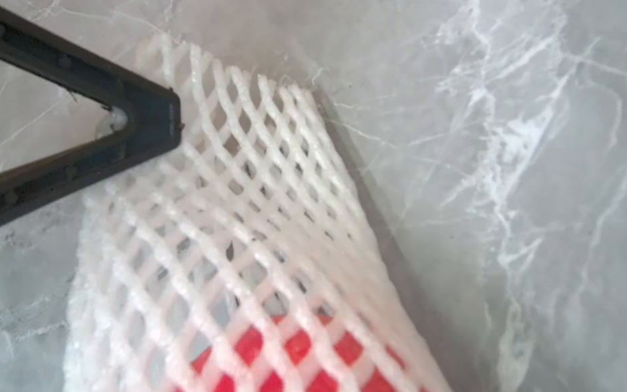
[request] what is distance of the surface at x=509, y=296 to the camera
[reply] Roughly 12.4 centimeters from the viewpoint.
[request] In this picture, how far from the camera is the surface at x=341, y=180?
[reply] Roughly 14.6 centimeters from the viewpoint.
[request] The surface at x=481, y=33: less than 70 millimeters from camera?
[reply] No
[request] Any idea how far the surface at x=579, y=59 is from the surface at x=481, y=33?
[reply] Around 3.1 centimeters, point to point.
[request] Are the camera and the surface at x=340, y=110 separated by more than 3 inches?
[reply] Yes
